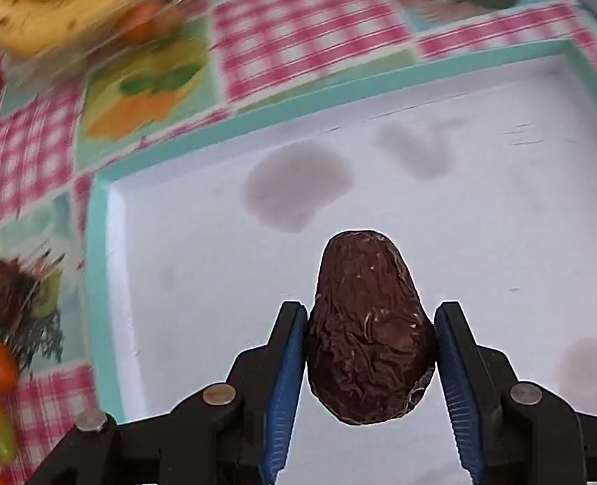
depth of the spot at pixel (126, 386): 205 millimeters
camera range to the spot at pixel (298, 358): 107 millimeters
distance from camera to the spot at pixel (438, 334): 103 millimeters
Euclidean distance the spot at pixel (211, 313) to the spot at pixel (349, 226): 84 millimeters
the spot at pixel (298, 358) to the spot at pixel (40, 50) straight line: 299 millimeters
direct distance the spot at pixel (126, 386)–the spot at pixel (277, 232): 116 millimeters
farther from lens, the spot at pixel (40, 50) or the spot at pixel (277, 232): the spot at pixel (40, 50)
